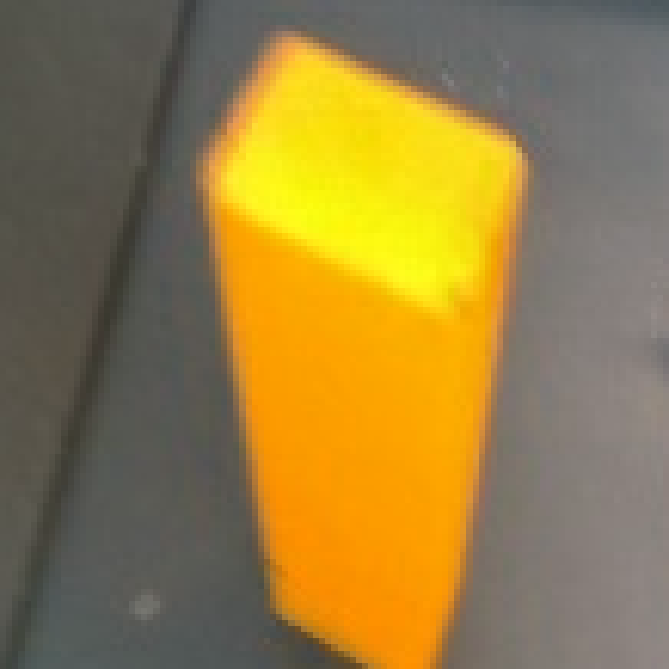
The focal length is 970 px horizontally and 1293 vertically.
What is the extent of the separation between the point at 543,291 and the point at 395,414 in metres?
0.17

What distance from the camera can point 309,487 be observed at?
0.734 ft

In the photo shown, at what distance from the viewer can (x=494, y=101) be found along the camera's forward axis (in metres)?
0.38

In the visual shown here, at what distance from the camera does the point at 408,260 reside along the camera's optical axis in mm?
161

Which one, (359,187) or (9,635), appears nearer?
(359,187)

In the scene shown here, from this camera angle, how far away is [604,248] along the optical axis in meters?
0.35

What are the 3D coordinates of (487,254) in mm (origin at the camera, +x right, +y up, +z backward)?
(27, 10, -164)

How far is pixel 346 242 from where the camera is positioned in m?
0.16

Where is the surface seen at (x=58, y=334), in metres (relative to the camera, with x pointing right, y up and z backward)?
(-0.087, 0.001, -0.318)

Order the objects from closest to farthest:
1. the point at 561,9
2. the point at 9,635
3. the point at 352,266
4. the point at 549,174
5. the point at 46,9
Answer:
the point at 352,266
the point at 9,635
the point at 46,9
the point at 549,174
the point at 561,9

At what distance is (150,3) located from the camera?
14.94 inches

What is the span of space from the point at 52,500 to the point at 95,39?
126 millimetres

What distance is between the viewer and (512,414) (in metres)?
0.32

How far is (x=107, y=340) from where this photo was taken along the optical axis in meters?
0.34

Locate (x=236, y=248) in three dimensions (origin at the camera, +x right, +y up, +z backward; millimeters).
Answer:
(-17, 12, -174)

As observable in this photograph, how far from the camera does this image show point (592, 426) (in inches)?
12.48

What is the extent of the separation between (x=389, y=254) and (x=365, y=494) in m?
0.06

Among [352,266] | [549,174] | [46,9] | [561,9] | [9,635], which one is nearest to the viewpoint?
[352,266]

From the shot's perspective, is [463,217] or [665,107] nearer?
[463,217]

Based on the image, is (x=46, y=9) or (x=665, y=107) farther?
(x=665, y=107)

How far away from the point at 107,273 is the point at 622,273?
18.2 cm

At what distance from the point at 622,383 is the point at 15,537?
0.20 meters

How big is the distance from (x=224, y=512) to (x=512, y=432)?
95mm
